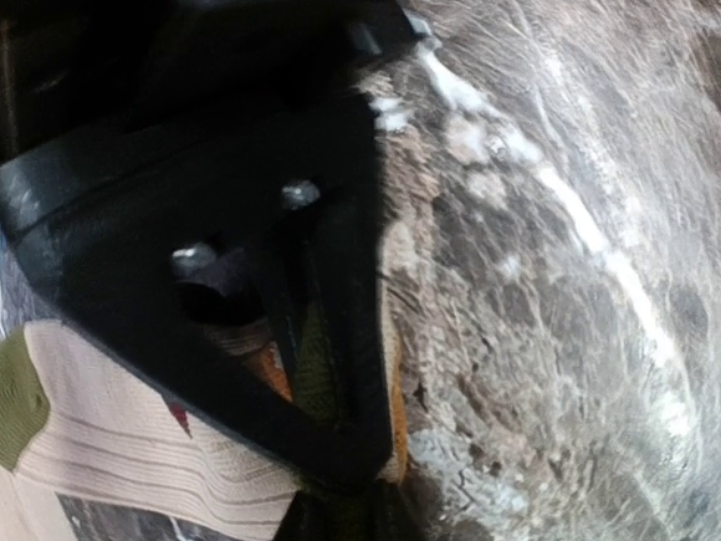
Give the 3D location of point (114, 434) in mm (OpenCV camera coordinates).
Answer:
(-93, 63, 136)

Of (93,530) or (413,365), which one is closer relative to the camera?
(413,365)

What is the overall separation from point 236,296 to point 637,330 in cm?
10.7

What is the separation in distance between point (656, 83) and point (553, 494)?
112 millimetres

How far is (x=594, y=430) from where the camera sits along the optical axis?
0.092 metres

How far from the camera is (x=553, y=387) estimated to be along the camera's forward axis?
0.096 m

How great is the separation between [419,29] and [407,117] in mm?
28

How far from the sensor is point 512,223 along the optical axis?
0.328 feet

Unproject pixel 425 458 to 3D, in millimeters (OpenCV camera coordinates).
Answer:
(18, 50, 105)

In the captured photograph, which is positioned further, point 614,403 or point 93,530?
point 93,530

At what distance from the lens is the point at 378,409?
91mm

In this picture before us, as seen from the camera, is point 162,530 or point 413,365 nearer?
point 413,365

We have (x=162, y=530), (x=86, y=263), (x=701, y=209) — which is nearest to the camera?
(x=86, y=263)

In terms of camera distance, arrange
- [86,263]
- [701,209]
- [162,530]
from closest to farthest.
[86,263], [701,209], [162,530]

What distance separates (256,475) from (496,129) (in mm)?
122

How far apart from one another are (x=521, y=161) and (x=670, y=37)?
0.201ft

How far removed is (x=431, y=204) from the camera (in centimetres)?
10.6

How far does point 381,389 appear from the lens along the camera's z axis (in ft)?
0.300

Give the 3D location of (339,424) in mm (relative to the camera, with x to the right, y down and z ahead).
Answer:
(-4, 32, 86)

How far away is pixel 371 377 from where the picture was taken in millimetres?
90

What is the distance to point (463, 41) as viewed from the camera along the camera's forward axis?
4.07 inches

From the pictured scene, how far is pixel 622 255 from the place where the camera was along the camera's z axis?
9.1 cm
